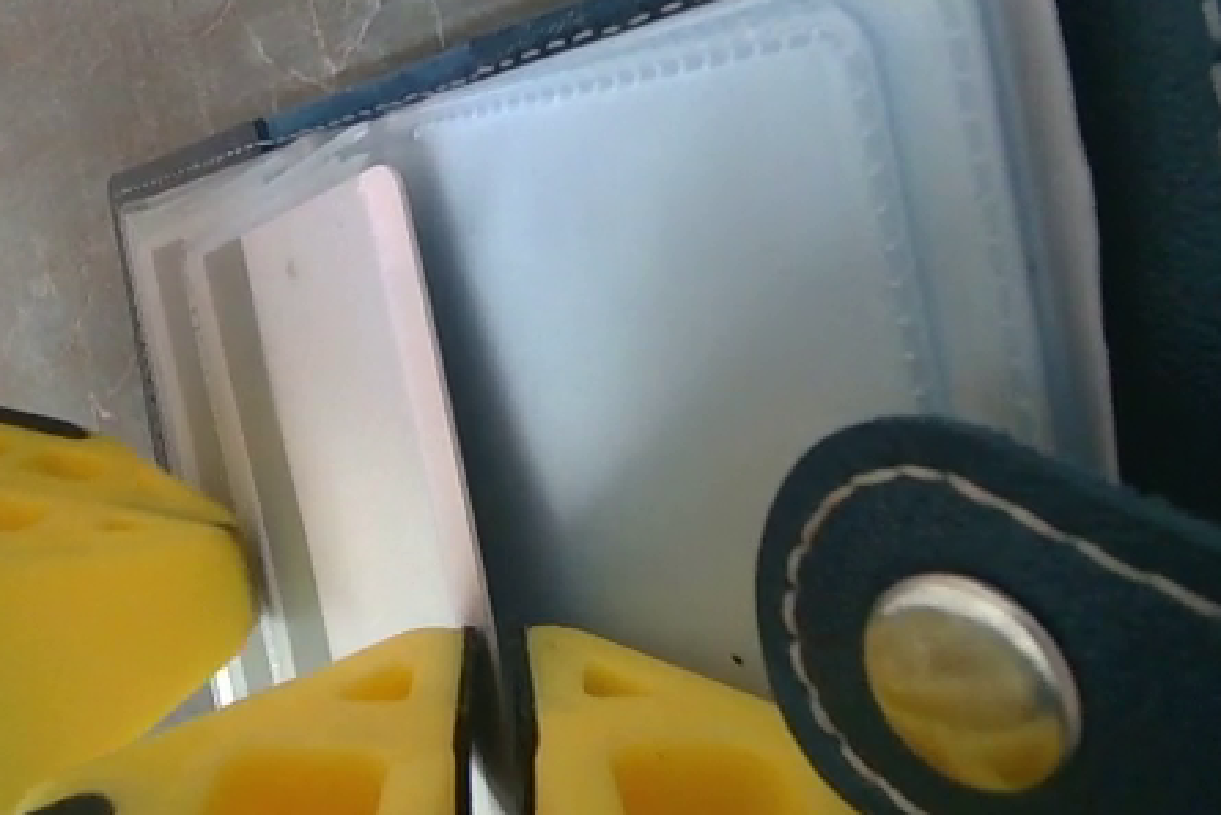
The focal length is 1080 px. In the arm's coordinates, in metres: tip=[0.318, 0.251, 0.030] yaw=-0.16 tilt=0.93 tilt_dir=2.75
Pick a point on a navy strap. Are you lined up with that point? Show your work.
Navy strap: pixel (1148, 558)
Where the gripper would land, going straight down: (505, 676)
Error right in the picture ~ 0.049 m
Error up in the picture ~ 0.035 m
Picture right, in the arm's axes = (cos(yaw), sin(yaw)) = (cos(-0.16), sin(-0.16)) = (0.987, -0.159)
Picture up, in the arm's axes = (-sin(yaw), cos(yaw)) = (0.159, 0.987)
Move = error right * picture right + error up * picture up = 0.049 * (0.987, -0.159) + 0.035 * (0.159, 0.987) = (0.054, 0.027) m
Target = tip + move = (0.318, 0.251) + (0.054, 0.027) = (0.372, 0.278) m
Length of the move = sqrt(0.054**2 + 0.027**2) = 0.060 m
Lined up (within 0.02 m)? 0.060 >= 0.02, so no
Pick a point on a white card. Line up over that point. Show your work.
White card: pixel (352, 421)
Where the gripper would land, going straight down: (505, 676)
Error right in the picture ~ -0.023 m
Error up in the picture ~ 0.017 m
Picture right, in the arm's axes = (cos(yaw), sin(yaw)) = (cos(-0.16), sin(-0.16)) = (0.987, -0.159)
Picture up, in the arm's axes = (-sin(yaw), cos(yaw)) = (0.159, 0.987)
Move = error right * picture right + error up * picture up = -0.023 * (0.987, -0.159) + 0.017 * (0.159, 0.987) = (-0.020, 0.020) m
Target = tip + move = (0.318, 0.251) + (-0.020, 0.020) = (0.298, 0.271) m
Length of the move = sqrt((-0.020)**2 + 0.020**2) = 0.028 m
Lined up before moving (within 0.02 m)? 0.028 >= 0.02, so no
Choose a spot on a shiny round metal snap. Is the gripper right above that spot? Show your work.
Shiny round metal snap: pixel (969, 681)
Where the gripper would land, going straight down: (505, 676)
Error right in the picture ~ 0.043 m
Error up in the picture ~ 0.027 m
Picture right, in the arm's axes = (cos(yaw), sin(yaw)) = (cos(-0.16), sin(-0.16)) = (0.987, -0.159)
Picture up, in the arm's axes = (-sin(yaw), cos(yaw)) = (0.159, 0.987)
Move = error right * picture right + error up * picture up = 0.043 * (0.987, -0.159) + 0.027 * (0.159, 0.987) = (0.047, 0.020) m
Target = tip + move = (0.318, 0.251) + (0.047, 0.020) = (0.365, 0.271) m
Length of the move = sqrt(0.047**2 + 0.020**2) = 0.051 m
Lined up (within 0.02 m)? 0.051 >= 0.02, so no
